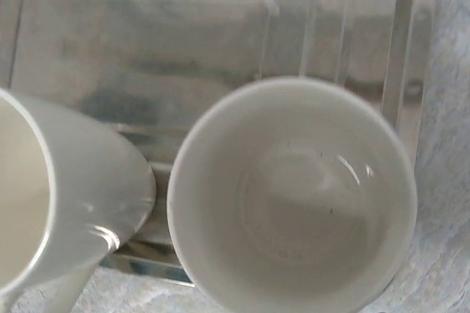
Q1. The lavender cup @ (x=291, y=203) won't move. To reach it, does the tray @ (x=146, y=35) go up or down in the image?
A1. Down

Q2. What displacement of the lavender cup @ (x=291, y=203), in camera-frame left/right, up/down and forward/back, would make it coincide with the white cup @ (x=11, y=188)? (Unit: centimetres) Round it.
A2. 14 cm left, then 1 cm up, then 3 cm back

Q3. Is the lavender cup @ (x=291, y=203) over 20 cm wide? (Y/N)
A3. N

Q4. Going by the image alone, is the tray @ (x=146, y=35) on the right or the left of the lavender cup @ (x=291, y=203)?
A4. Left

